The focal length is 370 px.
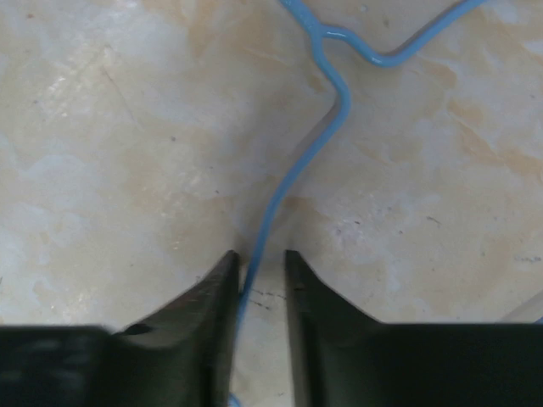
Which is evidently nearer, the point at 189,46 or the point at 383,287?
the point at 189,46

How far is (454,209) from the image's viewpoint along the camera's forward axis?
0.146 meters

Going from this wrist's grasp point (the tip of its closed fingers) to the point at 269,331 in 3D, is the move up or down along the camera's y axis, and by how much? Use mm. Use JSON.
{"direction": "down", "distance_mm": 35}

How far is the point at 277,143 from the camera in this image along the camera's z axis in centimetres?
13.8

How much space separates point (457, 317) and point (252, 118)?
4.84 inches

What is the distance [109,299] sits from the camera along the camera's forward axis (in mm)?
156

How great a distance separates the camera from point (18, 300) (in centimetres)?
15.6

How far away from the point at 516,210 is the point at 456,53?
0.067 m

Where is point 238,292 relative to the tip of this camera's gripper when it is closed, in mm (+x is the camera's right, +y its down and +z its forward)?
(-10, 15, 0)

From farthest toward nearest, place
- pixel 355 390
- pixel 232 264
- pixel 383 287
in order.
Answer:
pixel 383 287
pixel 232 264
pixel 355 390

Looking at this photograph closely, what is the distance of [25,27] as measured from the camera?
0.417 feet

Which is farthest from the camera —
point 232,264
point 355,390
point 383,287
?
point 383,287

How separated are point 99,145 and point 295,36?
83 mm

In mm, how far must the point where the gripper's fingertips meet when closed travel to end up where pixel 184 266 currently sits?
33

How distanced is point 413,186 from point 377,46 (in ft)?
0.177

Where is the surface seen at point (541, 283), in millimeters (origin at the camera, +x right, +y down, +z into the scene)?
(116, 34, 155)

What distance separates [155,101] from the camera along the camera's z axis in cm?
13.4

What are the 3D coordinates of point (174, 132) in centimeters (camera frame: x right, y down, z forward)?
(-3.6, -2.6, 13.7)

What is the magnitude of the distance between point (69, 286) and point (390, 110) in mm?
148

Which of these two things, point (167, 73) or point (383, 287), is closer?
point (167, 73)

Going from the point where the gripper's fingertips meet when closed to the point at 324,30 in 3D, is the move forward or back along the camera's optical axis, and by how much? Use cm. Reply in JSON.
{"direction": "back", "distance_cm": 2.2}

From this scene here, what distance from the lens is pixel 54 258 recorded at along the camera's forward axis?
5.95 inches

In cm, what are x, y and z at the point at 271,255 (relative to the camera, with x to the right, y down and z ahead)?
(0.0, 2.1, 15.1)

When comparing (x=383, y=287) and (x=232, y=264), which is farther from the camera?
(x=383, y=287)

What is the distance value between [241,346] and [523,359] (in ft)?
0.476

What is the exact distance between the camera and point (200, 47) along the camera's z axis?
0.129 metres

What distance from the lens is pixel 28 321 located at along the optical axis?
0.159m
